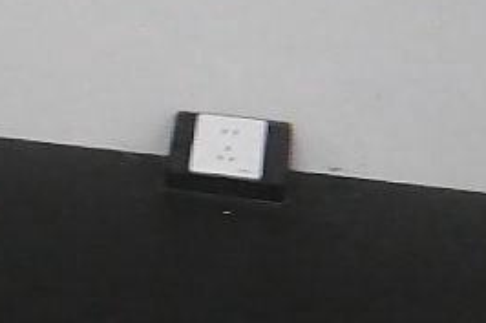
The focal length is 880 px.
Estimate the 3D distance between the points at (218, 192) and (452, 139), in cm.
29.3
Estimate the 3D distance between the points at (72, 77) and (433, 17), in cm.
44.4
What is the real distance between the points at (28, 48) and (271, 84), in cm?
31.0
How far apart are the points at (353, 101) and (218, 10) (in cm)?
20.0
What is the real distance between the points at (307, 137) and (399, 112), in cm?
11.3
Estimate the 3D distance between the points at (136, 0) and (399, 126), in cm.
35.8
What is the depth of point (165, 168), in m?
1.072
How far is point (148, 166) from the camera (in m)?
1.077
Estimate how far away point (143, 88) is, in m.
1.122
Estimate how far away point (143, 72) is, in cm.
111.1
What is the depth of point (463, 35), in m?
1.034
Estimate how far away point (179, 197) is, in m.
1.073
